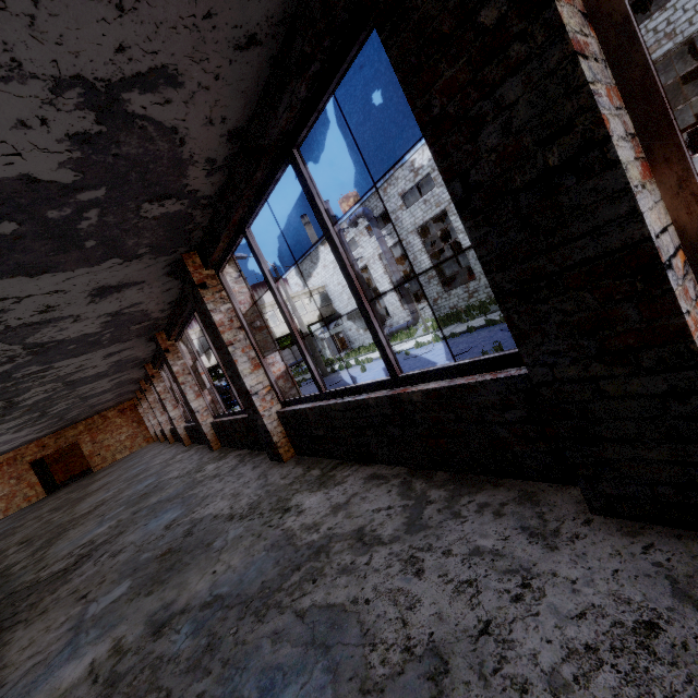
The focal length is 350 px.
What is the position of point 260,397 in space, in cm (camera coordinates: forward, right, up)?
(491, -125, -68)

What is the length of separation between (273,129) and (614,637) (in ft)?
11.1

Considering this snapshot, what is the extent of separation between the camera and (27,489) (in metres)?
20.0

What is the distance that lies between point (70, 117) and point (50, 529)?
10320 millimetres

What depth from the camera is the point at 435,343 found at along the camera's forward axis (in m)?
17.3

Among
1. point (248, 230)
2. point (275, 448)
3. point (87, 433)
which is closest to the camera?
point (248, 230)

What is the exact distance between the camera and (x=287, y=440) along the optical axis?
16.4 ft

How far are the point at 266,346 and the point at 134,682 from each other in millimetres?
3665

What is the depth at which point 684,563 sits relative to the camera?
1.31 metres

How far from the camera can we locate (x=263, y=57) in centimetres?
232

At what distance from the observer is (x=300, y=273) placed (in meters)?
38.5

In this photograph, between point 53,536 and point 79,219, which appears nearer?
point 79,219

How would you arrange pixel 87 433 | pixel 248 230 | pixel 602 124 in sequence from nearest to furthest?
pixel 602 124 < pixel 248 230 < pixel 87 433

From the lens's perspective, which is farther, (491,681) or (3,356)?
(3,356)

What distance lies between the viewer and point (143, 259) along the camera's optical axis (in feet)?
14.3

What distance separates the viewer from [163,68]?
81.7 inches

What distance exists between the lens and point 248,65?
91.8 inches

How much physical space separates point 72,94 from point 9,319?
3603mm

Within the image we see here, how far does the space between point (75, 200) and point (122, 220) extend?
57 cm

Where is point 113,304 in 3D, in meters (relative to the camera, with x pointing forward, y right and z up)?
(5.39, -3.63, 0.68)

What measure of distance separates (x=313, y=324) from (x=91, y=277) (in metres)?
33.4

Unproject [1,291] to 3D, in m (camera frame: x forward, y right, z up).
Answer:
(3.60, -3.58, 0.59)
